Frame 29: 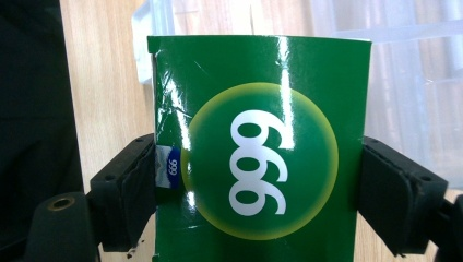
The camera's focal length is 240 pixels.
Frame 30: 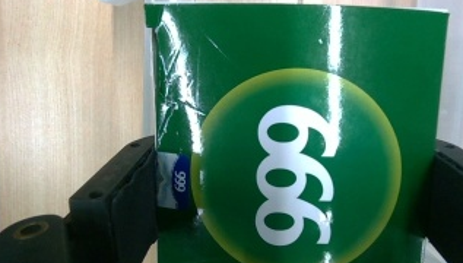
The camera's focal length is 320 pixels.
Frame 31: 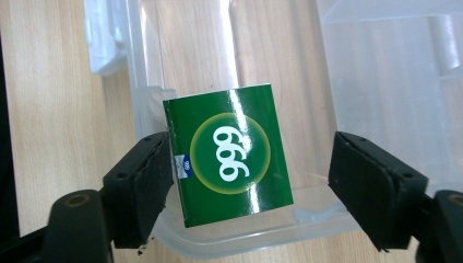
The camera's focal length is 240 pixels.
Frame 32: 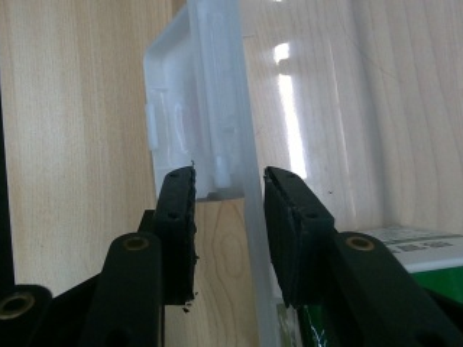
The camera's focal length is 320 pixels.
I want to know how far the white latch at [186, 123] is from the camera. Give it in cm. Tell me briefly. I'd say 12.7 cm.
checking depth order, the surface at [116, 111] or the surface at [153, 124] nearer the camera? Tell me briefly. The surface at [153, 124] is in front.
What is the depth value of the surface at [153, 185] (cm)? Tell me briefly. The surface at [153, 185] sits about 18.1 cm away.
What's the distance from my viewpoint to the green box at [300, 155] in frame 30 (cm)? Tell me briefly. About 7.8 cm.
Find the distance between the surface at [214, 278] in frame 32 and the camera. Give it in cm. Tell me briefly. Approximately 17.8 cm.
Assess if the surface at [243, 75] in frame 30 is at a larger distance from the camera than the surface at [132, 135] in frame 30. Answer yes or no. No.
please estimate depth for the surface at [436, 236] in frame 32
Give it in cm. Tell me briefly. Approximately 17.6 cm.
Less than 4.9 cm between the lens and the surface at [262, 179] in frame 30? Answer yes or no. No.
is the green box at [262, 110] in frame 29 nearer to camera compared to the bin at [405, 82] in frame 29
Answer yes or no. Yes.
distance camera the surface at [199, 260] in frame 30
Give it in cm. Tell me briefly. 8.7 cm.
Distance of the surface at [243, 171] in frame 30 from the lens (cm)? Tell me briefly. About 8.1 cm from the camera.
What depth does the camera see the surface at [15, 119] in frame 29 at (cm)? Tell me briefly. 29.3 cm from the camera.
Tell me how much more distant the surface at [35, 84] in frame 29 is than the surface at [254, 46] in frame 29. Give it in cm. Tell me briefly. Roughly 22.3 cm farther from the camera.
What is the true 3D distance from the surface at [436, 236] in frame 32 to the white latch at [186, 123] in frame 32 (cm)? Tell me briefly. 14.6 cm or so.
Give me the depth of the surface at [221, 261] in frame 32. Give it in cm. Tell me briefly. I'd say 17.9 cm.
